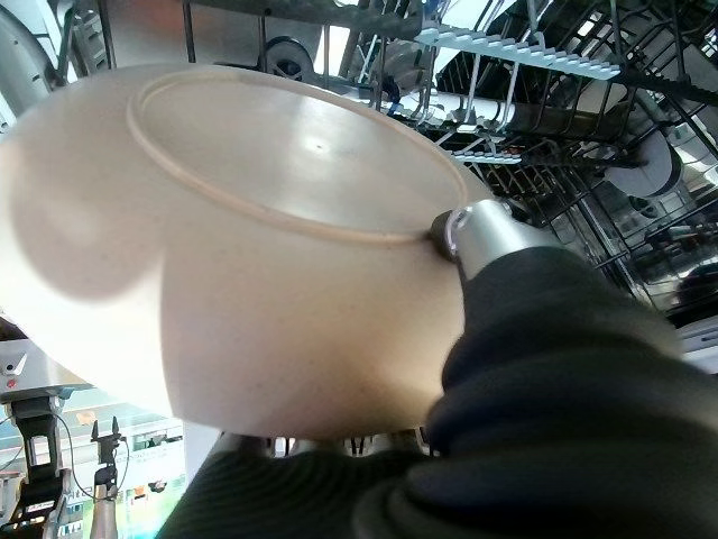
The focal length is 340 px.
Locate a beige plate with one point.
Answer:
(224, 246)

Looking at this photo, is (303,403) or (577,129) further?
(577,129)

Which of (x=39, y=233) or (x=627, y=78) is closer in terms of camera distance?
(x=39, y=233)

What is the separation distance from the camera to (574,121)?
34.3 cm

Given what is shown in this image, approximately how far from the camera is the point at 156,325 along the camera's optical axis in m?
0.07

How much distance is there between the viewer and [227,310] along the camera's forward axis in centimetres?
7.5

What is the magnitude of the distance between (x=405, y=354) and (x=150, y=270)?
0.06 m

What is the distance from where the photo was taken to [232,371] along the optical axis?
0.07 m

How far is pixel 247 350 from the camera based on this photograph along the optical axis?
75 mm

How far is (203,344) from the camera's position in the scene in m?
0.07

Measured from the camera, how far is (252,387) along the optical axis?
0.07 metres

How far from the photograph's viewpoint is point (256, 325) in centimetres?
7.5

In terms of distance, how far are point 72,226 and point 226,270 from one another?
0.115 ft

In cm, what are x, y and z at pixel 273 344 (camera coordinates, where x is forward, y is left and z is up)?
(7.5, 1.8, -1.6)

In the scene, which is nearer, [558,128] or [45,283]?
[45,283]

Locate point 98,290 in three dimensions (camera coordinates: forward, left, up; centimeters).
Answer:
(7.4, 5.5, -0.4)
